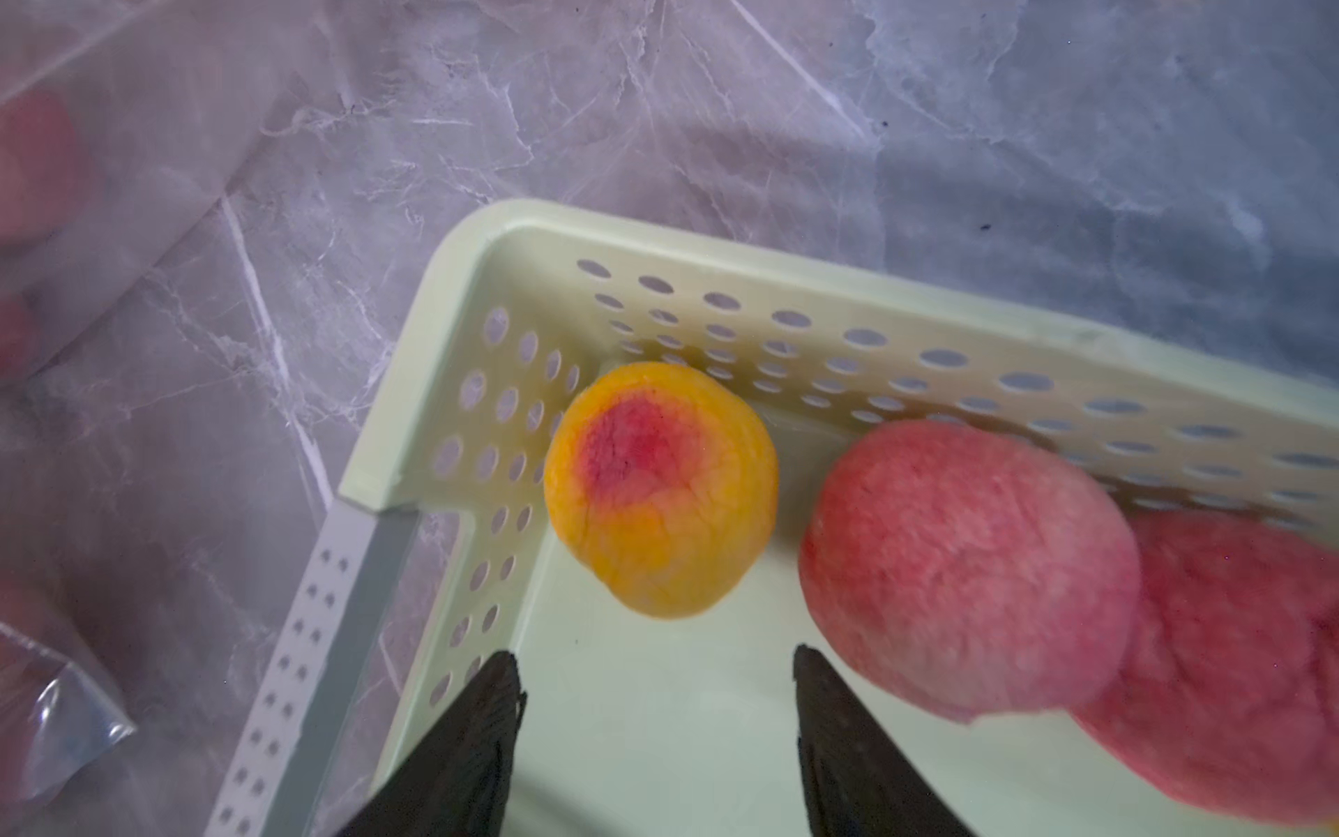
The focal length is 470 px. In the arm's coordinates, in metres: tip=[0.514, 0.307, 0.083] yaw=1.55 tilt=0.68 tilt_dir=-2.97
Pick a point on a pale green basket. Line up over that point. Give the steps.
Pale green basket: at (657, 734)
Spot straight below the gripper: (685, 615)
Error right in the picture ≈ -0.009 m
Error up in the picture ≈ -0.033 m
Picture right, in the arm's axes = (cos(yaw), sin(yaw)) = (cos(1.55), sin(1.55)) = (0.021, 1.000)
Picture up, in the arm's axes = (-sin(yaw), cos(yaw)) = (-1.000, 0.021)
Move = error right × picture right + error up × picture up = -0.009 × (0.021, 1.000) + (-0.033) × (-1.000, 0.021) = (0.033, -0.010) m
Target = tip + move = (0.514, 0.307) + (0.033, -0.010) = (0.547, 0.297) m
Length of the move = √(0.033² + (-0.010)²) = 0.034 m
Lined up to begin with (within 0.02 m)? 0.034 ≥ 0.02, so no
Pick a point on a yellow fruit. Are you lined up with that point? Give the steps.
Yellow fruit: at (662, 455)
Spot straight below the gripper: (685, 615)
Error right in the picture ≈ -0.001 m
Error up in the picture ≈ 0.043 m
Picture right, in the arm's axes = (cos(yaw), sin(yaw)) = (cos(1.55), sin(1.55)) = (0.021, 1.000)
Picture up, in the arm's axes = (-sin(yaw), cos(yaw)) = (-1.000, 0.021)
Move = error right × picture right + error up × picture up = -0.001 × (0.021, 1.000) + 0.043 × (-1.000, 0.021) = (-0.043, 0.000) m
Target = tip + move = (0.514, 0.307) + (-0.043, 0.000) = (0.471, 0.307) m
Length of the move = √((-0.043)² + 0.000²) = 0.043 m
Lined up (within 0.02 m)? 0.043 ≥ 0.02, so no
